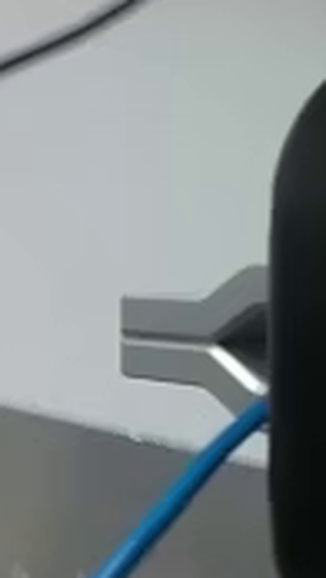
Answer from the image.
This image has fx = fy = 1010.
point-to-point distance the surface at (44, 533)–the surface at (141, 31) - 0.195 meters
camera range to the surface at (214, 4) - 0.415 meters
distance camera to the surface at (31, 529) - 0.303 meters
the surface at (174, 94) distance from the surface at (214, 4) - 0.053 meters
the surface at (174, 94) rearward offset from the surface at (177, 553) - 0.065 meters
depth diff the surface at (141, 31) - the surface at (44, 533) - 0.086 meters
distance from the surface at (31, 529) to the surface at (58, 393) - 0.043 meters
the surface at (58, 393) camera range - 0.322 meters
